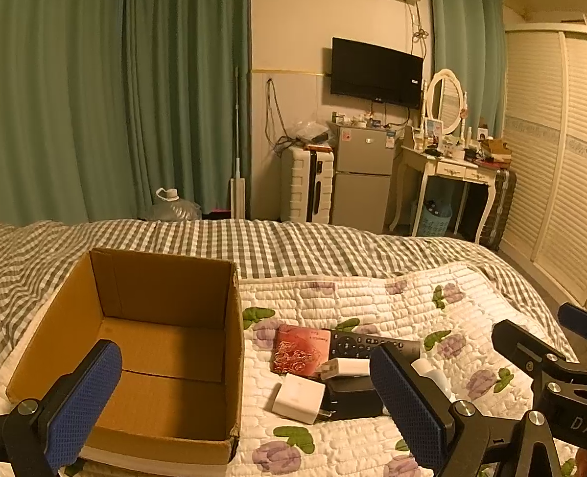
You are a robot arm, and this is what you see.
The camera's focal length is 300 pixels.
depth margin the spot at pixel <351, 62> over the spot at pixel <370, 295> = 138.2 cm.
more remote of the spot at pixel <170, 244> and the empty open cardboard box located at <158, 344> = The spot at pixel <170, 244>.
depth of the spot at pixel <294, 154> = 173.6 cm.
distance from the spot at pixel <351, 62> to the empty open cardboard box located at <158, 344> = 210.9 cm.
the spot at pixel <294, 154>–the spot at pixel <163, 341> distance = 154.3 cm.
